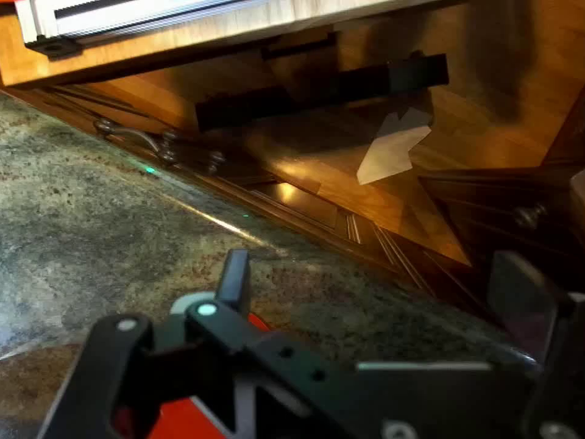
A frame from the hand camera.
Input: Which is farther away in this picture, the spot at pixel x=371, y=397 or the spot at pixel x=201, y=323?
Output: the spot at pixel x=201, y=323
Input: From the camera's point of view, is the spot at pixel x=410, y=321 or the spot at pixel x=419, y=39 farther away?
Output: the spot at pixel x=419, y=39
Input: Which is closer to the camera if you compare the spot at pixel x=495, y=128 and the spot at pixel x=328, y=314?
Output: the spot at pixel x=328, y=314
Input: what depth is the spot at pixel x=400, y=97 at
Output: 118.5 centimeters
